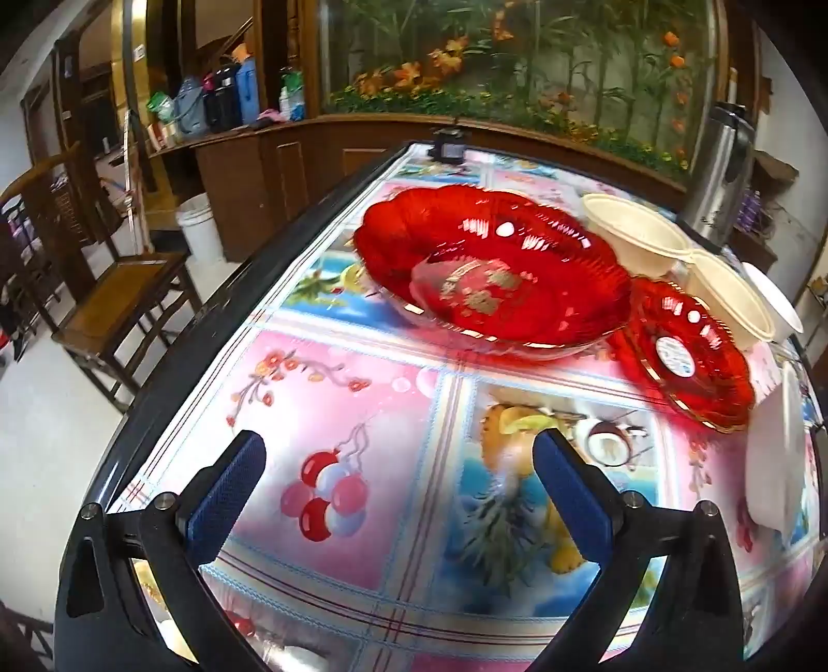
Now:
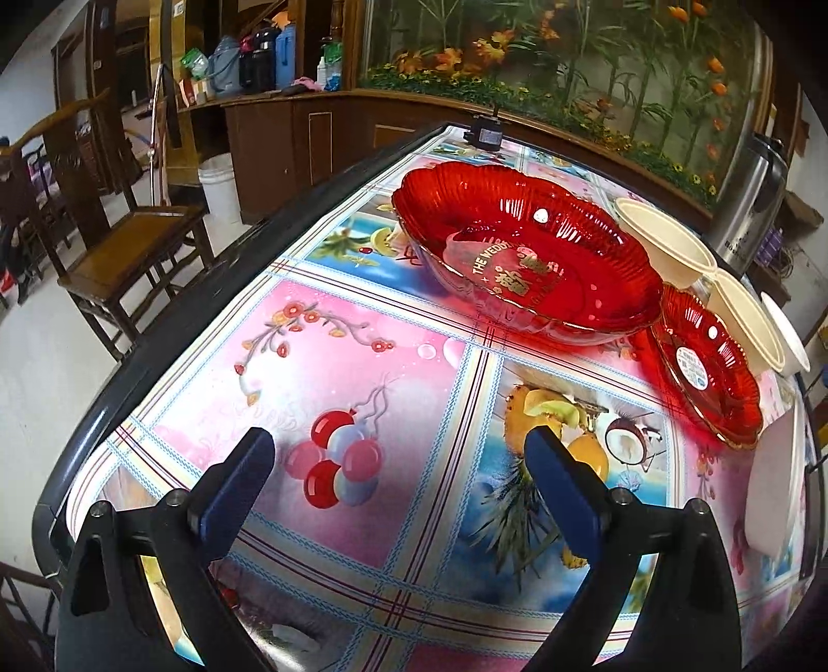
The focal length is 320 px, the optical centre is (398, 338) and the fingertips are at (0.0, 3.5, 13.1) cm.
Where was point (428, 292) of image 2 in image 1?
[399, 325]
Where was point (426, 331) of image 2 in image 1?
[399, 364]
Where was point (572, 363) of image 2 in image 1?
[547, 375]
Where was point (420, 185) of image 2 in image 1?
[380, 220]
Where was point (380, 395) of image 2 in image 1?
[360, 433]
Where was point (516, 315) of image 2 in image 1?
[481, 341]
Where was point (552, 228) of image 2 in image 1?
[517, 240]
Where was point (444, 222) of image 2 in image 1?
[409, 251]
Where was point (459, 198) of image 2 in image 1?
[421, 225]
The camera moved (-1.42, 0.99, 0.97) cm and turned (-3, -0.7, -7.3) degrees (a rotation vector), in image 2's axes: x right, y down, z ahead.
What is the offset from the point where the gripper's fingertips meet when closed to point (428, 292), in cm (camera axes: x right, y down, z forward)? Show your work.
In image 1: (399, 325)
Lens distortion: small
With the camera's turn undone = (399, 325) rotated by (3, 0.7, 7.3) degrees = (406, 309)
Disparity in x = 406 - 428 = -22 px
Pixels from centre = 406 - 398 = 8 px
Depth = (focal length * move right - pixels from centre * move ahead) / disparity = (320 * (-1.42) - 8 * 0.97) / (-22) = (-454.4 - 7.76) / (-22) = -462.16 / (-22) = 21.0 cm
Right of the camera = (x - centre x) * depth / focal length = (428 - 398) * 21.0 / 320 = 2.0 cm
Down from the camera = (y - centre y) * depth / focal length = (292 - 338) * 21.0 / 320 = -3.0 cm
From the fingertips = (right, down, depth) - fingertips = (2.0, -3.0, 21.0) - (0.0, 3.5, 13.1) = (2.0, -6.5, 7.9) cm
Between the fingers? no
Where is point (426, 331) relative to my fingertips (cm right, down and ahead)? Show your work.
In image 1: (399, 364)
Lens distortion: small
With the camera's turn undone = (399, 364) rotated by (3, 0.7, 7.3) degrees = (401, 347)
Disparity in x = 401 - 426 = -25 px
Pixels from centre = 401 - 398 = 3 px
Depth = (focal length * move right - pixels from centre * move ahead) / disparity = (320 * (-1.42) - 3 * 0.97) / (-25) = (-454.4 - 2.91) / (-25) = -457.31 / (-25) = 18.3 cm
Right of the camera = (x - centre x) * depth / focal length = (426 - 398) * 18.3 / 320 = 1.6 cm
Down from the camera = (y - centre y) * depth / focal length = (331 - 338) * 18.3 / 320 = -0.4 cm
From the fingertips = (right, down, depth) - fingertips = (1.6, -0.4, 18.3) - (0.0, 3.5, 13.1) = (1.6, -3.9, 5.2) cm
Between the fingers? no
